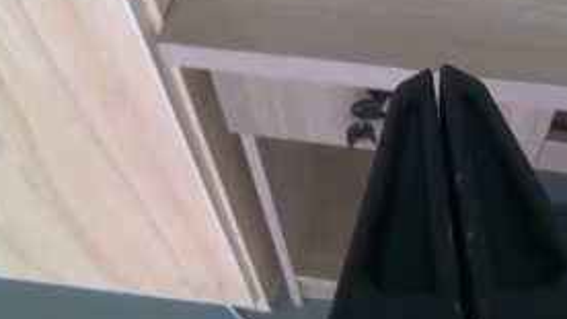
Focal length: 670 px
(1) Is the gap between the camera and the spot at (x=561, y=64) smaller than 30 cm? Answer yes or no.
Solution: no
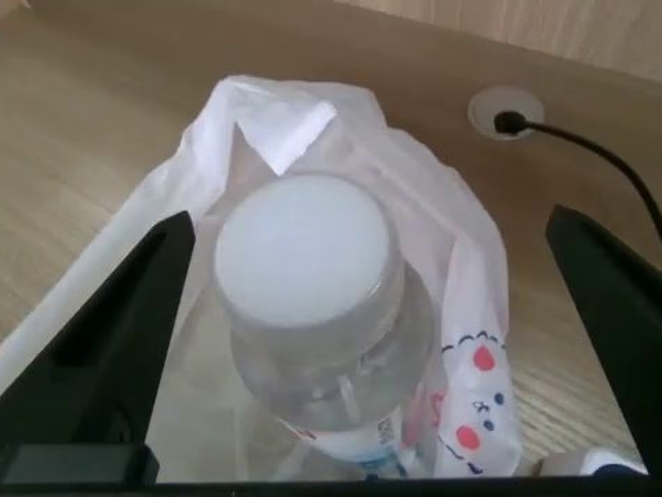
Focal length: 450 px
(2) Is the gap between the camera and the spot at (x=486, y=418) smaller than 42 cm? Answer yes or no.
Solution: yes
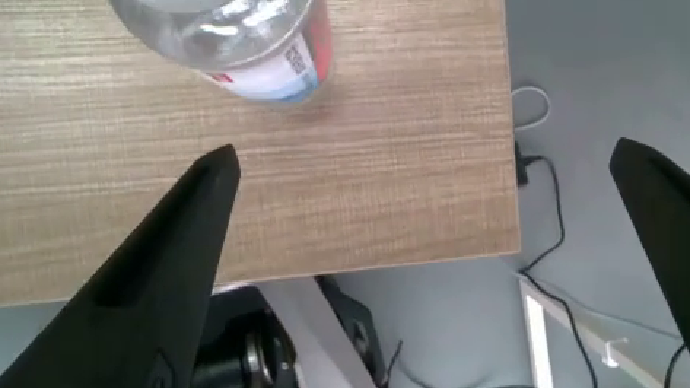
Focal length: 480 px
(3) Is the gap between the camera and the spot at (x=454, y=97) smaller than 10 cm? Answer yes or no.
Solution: no
